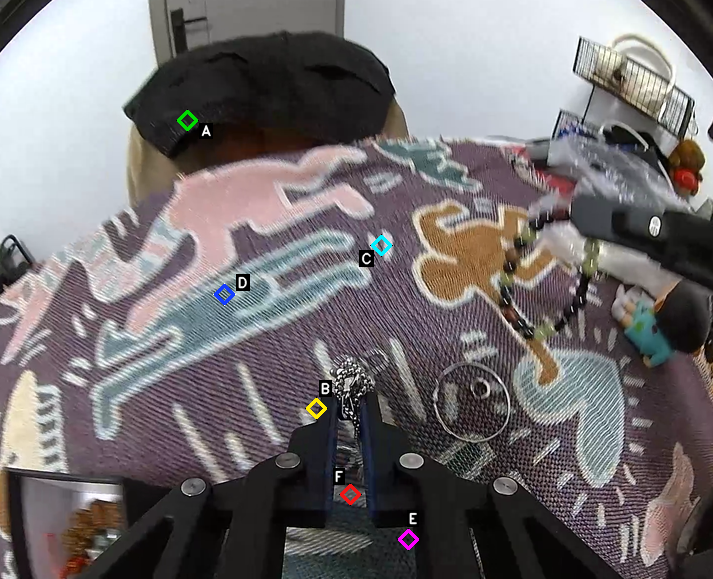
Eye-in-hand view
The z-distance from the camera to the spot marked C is 247 mm.
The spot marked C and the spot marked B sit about 141 mm from each other.
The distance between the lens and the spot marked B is 159 mm.
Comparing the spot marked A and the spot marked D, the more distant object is the spot marked A.
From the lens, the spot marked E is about 113 mm away.
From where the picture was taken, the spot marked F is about 129 mm away.
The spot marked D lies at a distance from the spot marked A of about 324 mm.
